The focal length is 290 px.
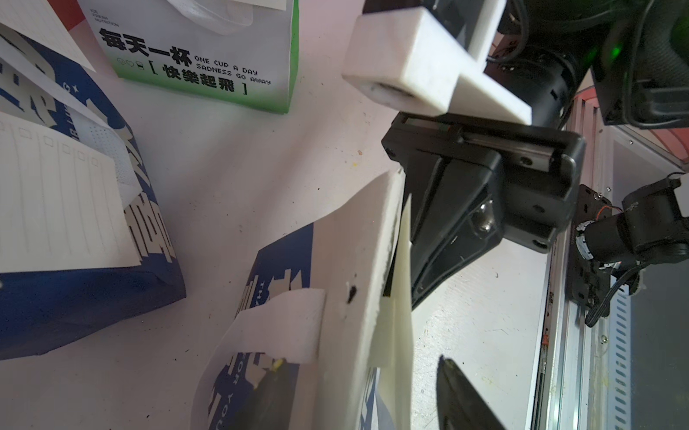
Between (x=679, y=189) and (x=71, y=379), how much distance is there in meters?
0.652

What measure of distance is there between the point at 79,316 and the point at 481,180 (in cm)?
27.0

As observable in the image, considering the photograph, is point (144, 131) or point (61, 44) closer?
point (61, 44)

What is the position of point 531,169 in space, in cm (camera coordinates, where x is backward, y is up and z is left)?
(-14.6, 2.2, -9.8)

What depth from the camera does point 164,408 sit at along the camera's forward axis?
0.921 feet

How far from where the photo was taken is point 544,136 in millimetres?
134

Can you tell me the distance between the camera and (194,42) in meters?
0.316

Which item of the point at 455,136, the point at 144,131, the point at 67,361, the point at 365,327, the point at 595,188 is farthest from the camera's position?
the point at 595,188

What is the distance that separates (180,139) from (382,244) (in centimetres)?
34.9

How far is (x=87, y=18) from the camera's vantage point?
30.2 centimetres

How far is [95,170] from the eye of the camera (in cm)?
18.4

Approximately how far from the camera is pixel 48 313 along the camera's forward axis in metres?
0.182

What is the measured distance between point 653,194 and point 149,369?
590 mm

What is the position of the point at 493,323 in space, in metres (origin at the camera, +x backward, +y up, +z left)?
(-0.375, -0.133, -0.198)

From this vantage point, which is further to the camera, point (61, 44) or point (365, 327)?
point (61, 44)

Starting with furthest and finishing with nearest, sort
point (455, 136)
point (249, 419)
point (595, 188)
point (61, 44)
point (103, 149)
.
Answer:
1. point (595, 188)
2. point (103, 149)
3. point (61, 44)
4. point (455, 136)
5. point (249, 419)

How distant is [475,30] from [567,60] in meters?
0.108

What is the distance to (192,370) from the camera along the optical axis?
29.4 cm

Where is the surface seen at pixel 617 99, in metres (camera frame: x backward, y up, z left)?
(-0.165, 0.066, -0.166)

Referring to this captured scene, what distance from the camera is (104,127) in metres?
0.233

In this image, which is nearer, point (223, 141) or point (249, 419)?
point (249, 419)

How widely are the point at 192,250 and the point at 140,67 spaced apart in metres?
0.210

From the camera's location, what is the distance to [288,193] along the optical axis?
0.371 m
